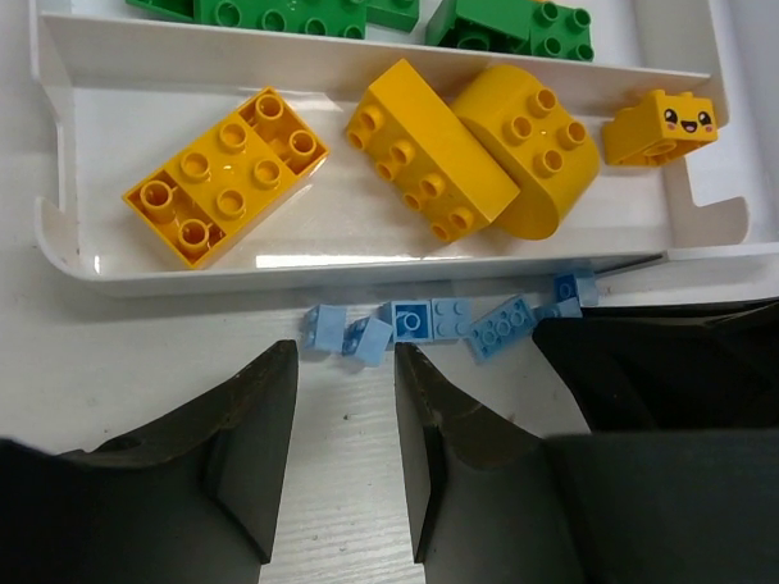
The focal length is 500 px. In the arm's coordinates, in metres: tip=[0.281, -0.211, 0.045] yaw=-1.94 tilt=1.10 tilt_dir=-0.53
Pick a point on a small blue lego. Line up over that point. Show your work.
Small blue lego: pixel (367, 338)
Spot straight below the gripper: (324, 360)
Offset right in the image: about 0.011 m
Offset up in the image: about 0.007 m
Image right, in the arm's axes = (cos(yaw), sin(yaw)) = (cos(-1.94), sin(-1.94)) = (-0.361, -0.933)
Image up, in the arm's axes = (-sin(yaw), cos(yaw)) = (0.933, -0.361)
Move = offset right * image right + offset up * image up = 0.011 * (-0.361, -0.933) + 0.007 * (0.933, -0.361) = (0.003, -0.013) m
Target = tip + move = (0.281, -0.211) + (0.003, -0.013) = (0.284, -0.224) m
Distance to move = sqrt(0.003^2 + (-0.013)^2) = 0.013 m
Lined up to begin with (within 0.02 m)? 0.013 < 0.02, so yes
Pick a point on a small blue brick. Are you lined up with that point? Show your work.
Small blue brick: pixel (510, 322)
Spot straight below the gripper: (324, 360)
Offset right in the image: about 0.077 m
Offset up in the image: about 0.017 m
Image right, in the arm's axes = (cos(yaw), sin(yaw)) = (cos(-1.94), sin(-1.94)) = (-0.361, -0.933)
Image up, in the arm's axes = (-sin(yaw), cos(yaw)) = (0.933, -0.361)
Move = offset right * image right + offset up * image up = 0.077 * (-0.361, -0.933) + 0.017 * (0.933, -0.361) = (-0.012, -0.078) m
Target = tip + move = (0.281, -0.211) + (-0.012, -0.078) = (0.269, -0.289) m
Distance to move = sqrt((-0.012)^2 + (-0.078)^2) = 0.079 m
Lined up (within 0.02 m)? 0.079 >= 0.02, so no
